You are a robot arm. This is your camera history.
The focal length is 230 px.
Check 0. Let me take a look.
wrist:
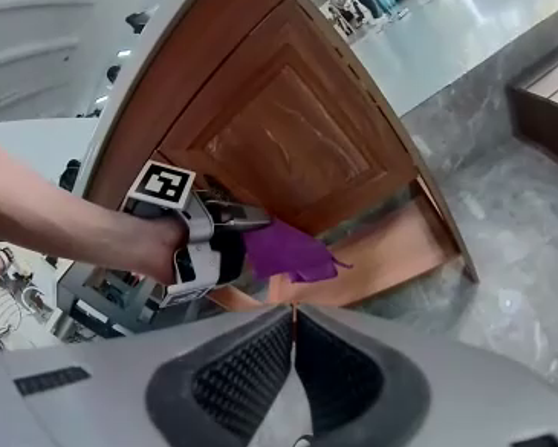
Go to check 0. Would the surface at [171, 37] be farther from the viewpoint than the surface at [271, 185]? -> no
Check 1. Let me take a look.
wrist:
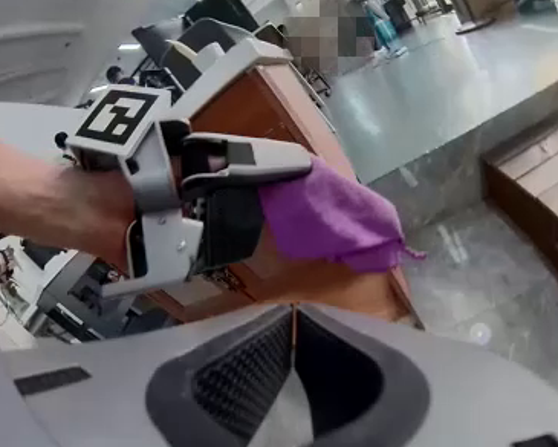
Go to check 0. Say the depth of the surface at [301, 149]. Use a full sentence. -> The camera sees the surface at [301, 149] at a depth of 29.9 centimetres.
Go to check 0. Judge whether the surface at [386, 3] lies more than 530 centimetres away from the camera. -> no
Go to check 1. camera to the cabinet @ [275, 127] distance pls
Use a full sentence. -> In camera coordinates, the cabinet @ [275, 127] has a depth of 26.9 centimetres.
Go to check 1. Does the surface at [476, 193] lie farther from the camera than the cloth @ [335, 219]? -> yes
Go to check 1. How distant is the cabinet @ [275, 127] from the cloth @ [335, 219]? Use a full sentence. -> Taking depth into account, the cloth @ [335, 219] and the cabinet @ [275, 127] are 14.5 centimetres apart.
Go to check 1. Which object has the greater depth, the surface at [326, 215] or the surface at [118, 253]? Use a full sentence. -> Between the surface at [326, 215] and the surface at [118, 253], the one lying at greater depth is the surface at [326, 215].
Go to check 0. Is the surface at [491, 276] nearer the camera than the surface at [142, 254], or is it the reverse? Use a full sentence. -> Comparing the surface at [491, 276] with the surface at [142, 254], the nearer to the camera is the surface at [142, 254].
